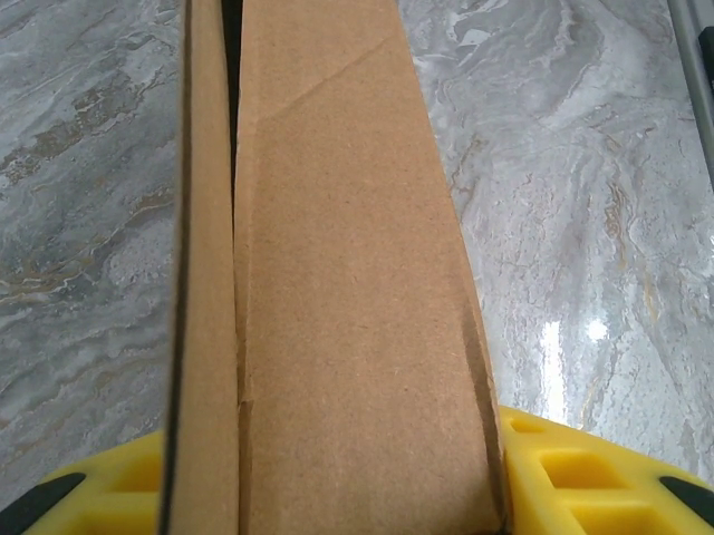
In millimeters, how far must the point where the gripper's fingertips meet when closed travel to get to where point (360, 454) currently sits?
28

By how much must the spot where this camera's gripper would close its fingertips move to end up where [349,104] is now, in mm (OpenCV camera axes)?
(-4, -71, 2)

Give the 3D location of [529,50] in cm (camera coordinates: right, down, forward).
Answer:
(15.6, -20.4, 40.6)

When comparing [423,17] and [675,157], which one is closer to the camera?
[675,157]

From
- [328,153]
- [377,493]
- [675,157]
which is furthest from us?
[675,157]

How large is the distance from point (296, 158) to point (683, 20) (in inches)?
21.94

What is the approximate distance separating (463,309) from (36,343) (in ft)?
0.87

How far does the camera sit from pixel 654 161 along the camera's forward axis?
0.35 metres

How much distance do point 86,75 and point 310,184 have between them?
1.187 feet

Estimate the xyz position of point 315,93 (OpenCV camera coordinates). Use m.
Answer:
(-0.010, -0.038, 0.095)

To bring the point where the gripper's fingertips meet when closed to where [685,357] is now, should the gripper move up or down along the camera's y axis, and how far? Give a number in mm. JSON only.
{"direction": "down", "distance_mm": 21}

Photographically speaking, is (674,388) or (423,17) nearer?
(674,388)

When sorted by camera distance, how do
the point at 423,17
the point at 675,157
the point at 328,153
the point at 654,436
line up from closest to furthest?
the point at 328,153
the point at 654,436
the point at 675,157
the point at 423,17

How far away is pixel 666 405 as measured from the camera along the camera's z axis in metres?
0.26

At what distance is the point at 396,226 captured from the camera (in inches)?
3.26

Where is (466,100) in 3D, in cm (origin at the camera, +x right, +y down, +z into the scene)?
(8.8, -14.1, 36.6)

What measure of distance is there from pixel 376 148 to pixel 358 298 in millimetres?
33

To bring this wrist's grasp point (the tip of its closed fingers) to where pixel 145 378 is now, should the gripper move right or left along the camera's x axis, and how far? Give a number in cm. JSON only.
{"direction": "left", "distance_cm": 12.1}

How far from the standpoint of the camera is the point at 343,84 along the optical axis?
0.318 feet

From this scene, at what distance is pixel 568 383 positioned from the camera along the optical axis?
258 millimetres

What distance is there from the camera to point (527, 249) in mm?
301

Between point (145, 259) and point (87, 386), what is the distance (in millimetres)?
81

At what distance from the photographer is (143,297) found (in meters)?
0.26

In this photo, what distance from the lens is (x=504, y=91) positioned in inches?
14.79

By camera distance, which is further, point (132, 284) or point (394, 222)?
point (132, 284)

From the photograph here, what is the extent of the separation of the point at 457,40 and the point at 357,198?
387 millimetres

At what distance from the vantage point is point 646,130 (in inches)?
14.49
